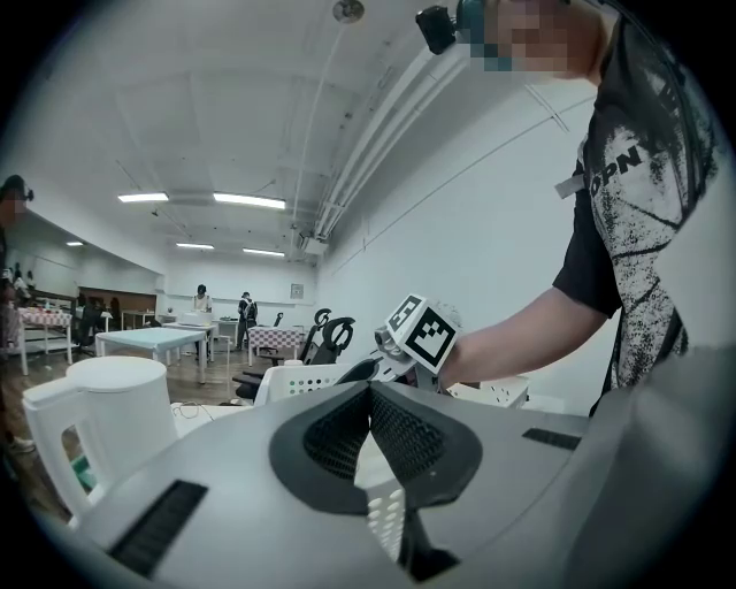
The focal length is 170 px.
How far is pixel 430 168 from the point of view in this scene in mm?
1344

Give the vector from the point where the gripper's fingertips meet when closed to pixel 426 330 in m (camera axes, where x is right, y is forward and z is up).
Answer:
(0.057, 0.076, 0.016)

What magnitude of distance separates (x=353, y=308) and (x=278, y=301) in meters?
3.759

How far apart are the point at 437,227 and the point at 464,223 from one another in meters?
0.258

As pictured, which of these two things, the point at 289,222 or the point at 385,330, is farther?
the point at 289,222

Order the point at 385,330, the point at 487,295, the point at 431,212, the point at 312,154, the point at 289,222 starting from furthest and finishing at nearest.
the point at 289,222 > the point at 312,154 > the point at 431,212 > the point at 487,295 > the point at 385,330

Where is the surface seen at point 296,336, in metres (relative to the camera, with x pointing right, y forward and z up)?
(-1.466, 3.378, -0.813)

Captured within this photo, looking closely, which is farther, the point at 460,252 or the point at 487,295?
the point at 460,252

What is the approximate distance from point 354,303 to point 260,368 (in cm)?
224.1

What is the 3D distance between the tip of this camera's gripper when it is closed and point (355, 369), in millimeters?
146

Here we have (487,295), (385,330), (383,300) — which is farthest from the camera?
(383,300)

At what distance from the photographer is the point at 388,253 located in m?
1.989

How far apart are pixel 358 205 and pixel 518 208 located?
266.9 centimetres

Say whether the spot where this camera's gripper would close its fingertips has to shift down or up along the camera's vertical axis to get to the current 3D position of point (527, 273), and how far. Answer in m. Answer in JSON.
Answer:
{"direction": "up", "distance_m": 0.179}

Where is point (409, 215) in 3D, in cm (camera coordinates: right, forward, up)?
(42.8, 163.5, 82.3)

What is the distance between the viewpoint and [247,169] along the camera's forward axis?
2.371m

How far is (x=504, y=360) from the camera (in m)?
0.191

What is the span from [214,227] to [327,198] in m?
3.856

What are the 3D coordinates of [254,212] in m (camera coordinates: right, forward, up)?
(-2.756, 3.569, 2.077)

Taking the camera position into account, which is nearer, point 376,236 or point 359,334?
point 376,236

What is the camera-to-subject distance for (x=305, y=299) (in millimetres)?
5860

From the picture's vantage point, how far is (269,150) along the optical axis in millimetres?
2083

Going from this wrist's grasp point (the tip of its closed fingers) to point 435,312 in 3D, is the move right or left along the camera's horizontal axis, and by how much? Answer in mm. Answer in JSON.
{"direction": "right", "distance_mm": 70}

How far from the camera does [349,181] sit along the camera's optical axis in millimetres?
2183

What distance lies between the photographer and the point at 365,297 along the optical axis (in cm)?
251.0

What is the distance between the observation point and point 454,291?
116.6 cm

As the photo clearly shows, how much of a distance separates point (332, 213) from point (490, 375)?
3.175 metres
